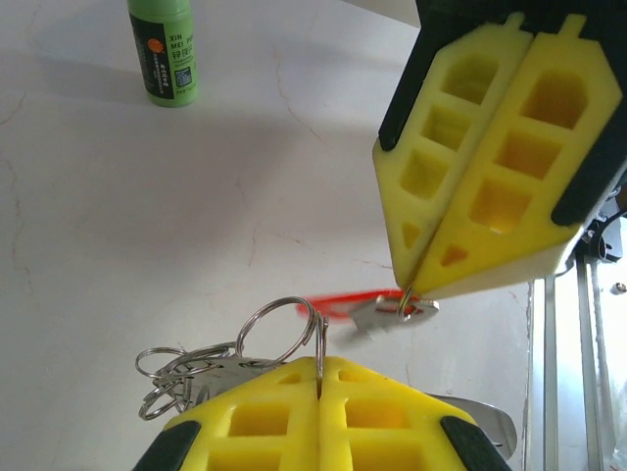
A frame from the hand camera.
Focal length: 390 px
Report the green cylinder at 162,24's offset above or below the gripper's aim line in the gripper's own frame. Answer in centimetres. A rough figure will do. Move the gripper 9 centimetres up.
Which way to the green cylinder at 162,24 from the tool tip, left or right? It's left for the green cylinder at 162,24.
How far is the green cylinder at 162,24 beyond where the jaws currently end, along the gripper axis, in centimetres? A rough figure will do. The green cylinder at 162,24 is 29 centimetres ahead.
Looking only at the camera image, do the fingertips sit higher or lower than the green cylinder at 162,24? The fingertips are lower in the camera image.
